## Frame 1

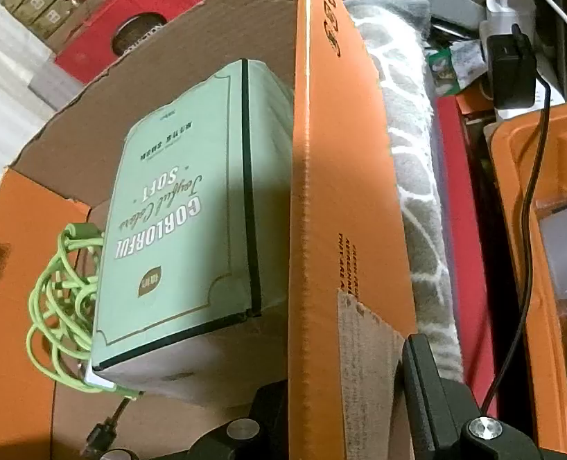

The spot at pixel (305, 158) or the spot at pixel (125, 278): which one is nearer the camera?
The spot at pixel (305, 158).

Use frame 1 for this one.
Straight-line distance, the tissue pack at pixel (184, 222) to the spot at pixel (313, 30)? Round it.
3 inches.

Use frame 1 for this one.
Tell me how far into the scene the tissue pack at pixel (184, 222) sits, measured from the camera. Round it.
5 inches.

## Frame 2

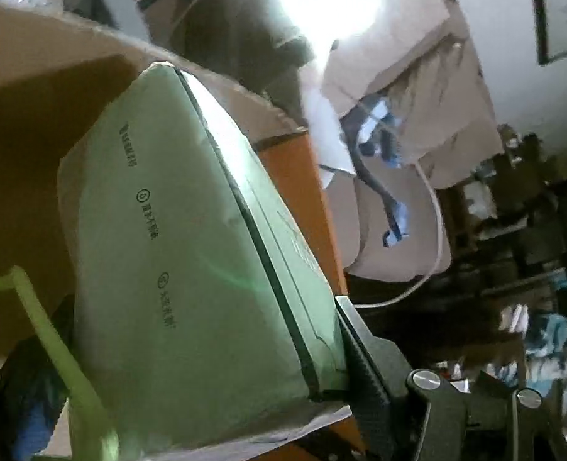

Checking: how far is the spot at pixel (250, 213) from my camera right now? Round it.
4 inches.

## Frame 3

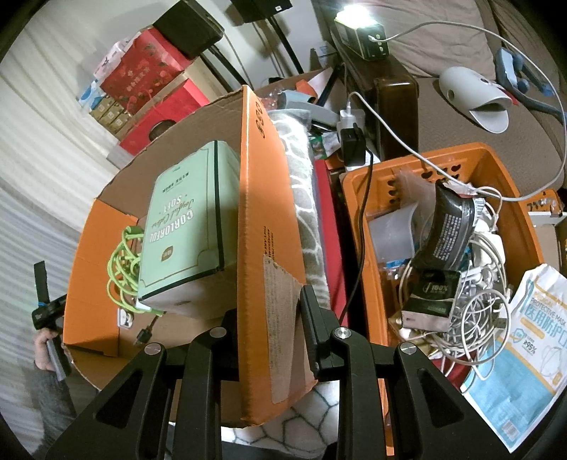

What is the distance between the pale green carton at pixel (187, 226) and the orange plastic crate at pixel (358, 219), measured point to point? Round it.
7 inches.

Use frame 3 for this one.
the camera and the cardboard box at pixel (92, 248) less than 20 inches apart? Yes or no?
Yes.

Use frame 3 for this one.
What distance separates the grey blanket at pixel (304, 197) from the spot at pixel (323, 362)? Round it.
7 inches.

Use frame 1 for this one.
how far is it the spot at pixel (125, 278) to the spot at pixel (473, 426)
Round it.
5 inches.

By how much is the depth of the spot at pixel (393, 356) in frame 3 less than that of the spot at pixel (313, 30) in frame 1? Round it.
3 inches.

